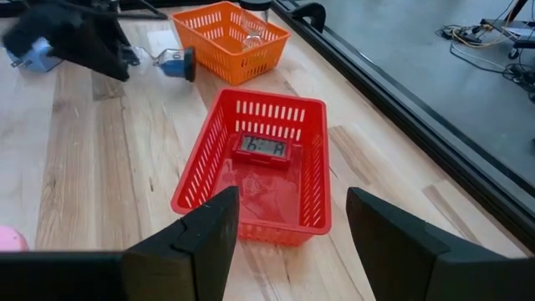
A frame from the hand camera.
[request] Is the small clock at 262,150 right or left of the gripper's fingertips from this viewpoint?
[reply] left
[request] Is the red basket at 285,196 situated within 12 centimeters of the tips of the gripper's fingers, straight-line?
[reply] No.
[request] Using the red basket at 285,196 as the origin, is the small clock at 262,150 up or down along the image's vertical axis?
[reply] up
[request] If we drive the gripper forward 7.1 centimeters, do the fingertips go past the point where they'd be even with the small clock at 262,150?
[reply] No.
